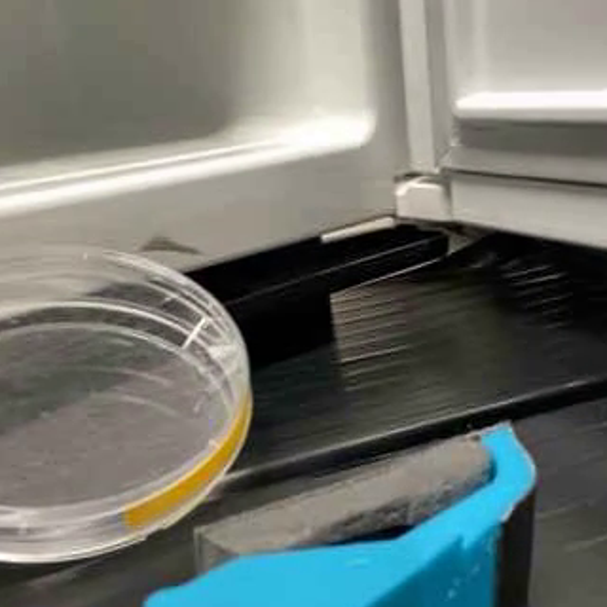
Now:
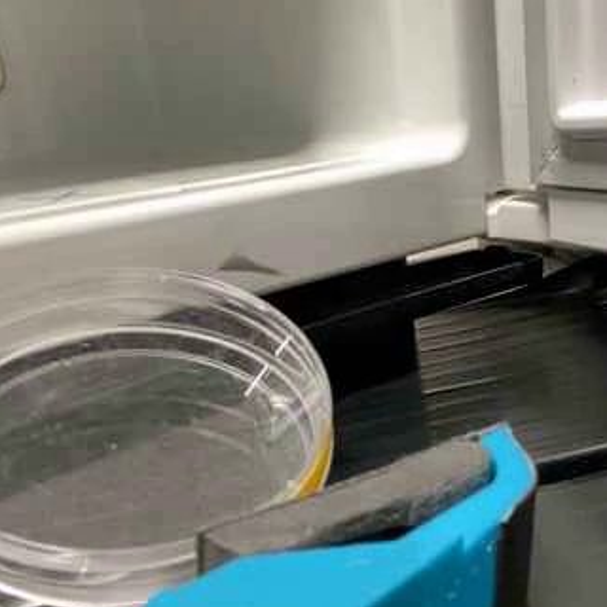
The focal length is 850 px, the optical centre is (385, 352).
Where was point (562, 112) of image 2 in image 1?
[461, 103]
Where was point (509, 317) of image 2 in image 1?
[417, 291]
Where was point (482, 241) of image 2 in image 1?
[392, 220]
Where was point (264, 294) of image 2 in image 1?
[187, 272]
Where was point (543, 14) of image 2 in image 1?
[442, 10]
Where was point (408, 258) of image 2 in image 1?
[323, 237]
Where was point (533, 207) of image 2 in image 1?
[438, 189]
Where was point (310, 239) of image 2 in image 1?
[229, 220]
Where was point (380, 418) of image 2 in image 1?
[298, 385]
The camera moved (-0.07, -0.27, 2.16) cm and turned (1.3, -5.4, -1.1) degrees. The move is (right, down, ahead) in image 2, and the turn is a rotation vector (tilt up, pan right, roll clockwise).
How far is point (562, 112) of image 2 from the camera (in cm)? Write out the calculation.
Same point in image 1: (461, 103)
Lens distortion: small
With the camera's turn undone = (461, 103) rotated by (-1.3, 5.4, 1.1) degrees = (547, 123)
Disparity in x = 547 − 562 = -15 px
Pixels from centre = 547 − 385 = 162 px
Depth = (focal length × move right − pixels from centre × move ahead) / disparity = (850 × (-0.07) − 162 × 2.16) / (-15) = (-59.5 − 349.92) / (-15) = -409.42 / (-15) = 27.3 cm
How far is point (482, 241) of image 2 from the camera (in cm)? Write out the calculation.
Same point in image 1: (392, 220)
Lens distortion: small
With the camera's turn undone = (392, 220) rotated by (-1.3, 5.4, 1.1) degrees = (475, 240)
Disparity in x = 475 − 482 = -7 px, too small to triangulate
Estimated depth ≈ 33.9 cm
